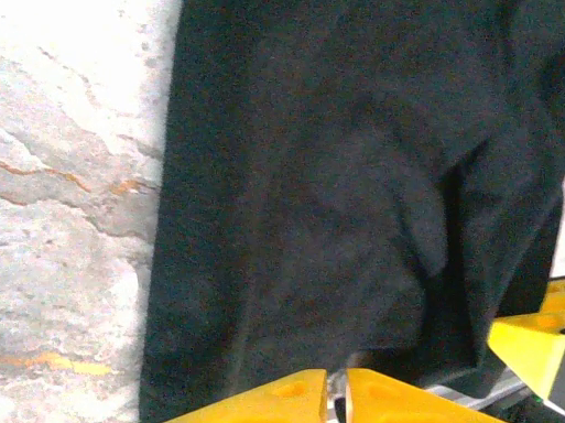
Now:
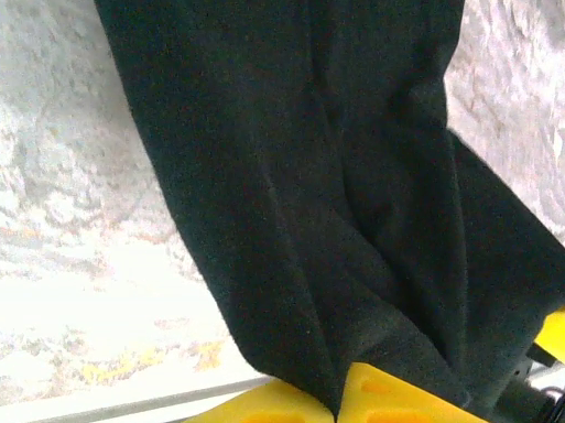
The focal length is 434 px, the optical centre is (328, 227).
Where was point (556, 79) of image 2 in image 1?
out of view
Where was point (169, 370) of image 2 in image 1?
hidden
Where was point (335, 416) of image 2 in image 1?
on the gripper
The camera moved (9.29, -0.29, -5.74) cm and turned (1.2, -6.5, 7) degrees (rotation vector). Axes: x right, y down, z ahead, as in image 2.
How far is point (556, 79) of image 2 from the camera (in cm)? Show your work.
Same point in image 1: out of view, so can't triangulate
Estimated depth ~ 42.8 cm
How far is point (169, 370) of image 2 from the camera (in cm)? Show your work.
Same point in image 1: hidden, so can't triangulate
Estimated depth ~ 21.8 cm
